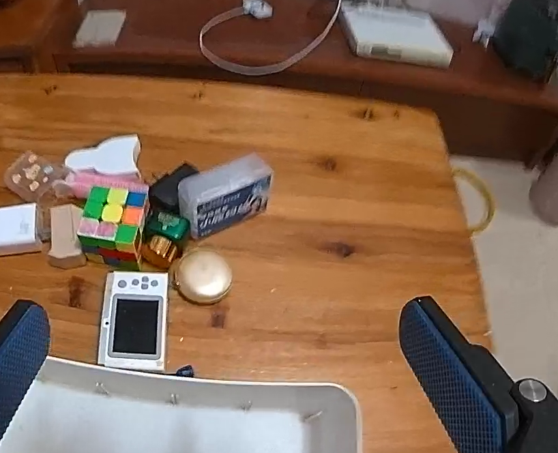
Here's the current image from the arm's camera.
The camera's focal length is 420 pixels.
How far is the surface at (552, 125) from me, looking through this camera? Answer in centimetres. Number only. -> 129.8
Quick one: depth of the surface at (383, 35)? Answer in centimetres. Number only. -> 109.9
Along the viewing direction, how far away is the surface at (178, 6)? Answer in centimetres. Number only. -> 112.0
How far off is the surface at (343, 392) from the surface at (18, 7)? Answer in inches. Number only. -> 46.3
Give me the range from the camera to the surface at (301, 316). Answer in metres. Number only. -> 0.385
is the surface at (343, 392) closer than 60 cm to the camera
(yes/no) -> yes
